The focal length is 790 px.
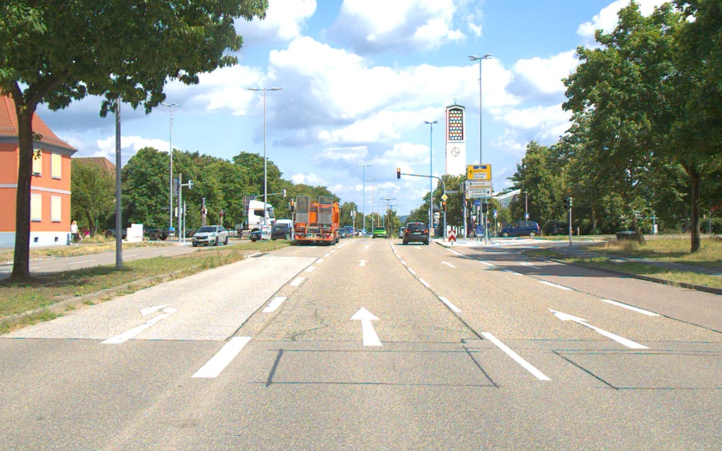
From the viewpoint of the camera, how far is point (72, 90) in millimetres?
20560

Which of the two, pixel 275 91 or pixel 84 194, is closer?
pixel 275 91

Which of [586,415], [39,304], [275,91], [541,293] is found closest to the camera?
[586,415]

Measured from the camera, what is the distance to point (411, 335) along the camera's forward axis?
441 inches

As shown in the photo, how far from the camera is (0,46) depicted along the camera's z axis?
1402 centimetres

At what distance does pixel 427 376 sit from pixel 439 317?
5446 mm

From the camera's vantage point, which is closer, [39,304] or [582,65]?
[39,304]

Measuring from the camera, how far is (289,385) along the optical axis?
7.60 metres

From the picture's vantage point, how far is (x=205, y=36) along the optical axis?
58.9 feet

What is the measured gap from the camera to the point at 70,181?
5543cm

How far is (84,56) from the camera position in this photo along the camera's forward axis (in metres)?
16.2

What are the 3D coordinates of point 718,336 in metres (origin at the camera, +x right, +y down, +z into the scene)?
(5.26, 1.56, 11.60)

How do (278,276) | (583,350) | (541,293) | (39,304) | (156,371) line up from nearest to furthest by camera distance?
(156,371) < (583,350) < (39,304) < (541,293) < (278,276)

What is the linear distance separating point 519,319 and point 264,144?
42655 millimetres

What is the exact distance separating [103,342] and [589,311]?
8.95 metres

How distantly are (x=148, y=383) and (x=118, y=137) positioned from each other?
17.6 metres

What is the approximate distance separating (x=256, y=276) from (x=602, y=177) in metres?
27.1

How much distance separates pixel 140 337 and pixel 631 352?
6.48 meters

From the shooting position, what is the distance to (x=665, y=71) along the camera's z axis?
3231 cm

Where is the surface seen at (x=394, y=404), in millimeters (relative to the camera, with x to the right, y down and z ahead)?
(292, 1480, 6894)

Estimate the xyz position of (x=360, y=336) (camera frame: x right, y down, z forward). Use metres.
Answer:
(-0.01, 1.48, 11.08)

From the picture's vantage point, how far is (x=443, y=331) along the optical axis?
11.7 metres

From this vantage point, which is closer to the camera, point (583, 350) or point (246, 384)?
point (246, 384)
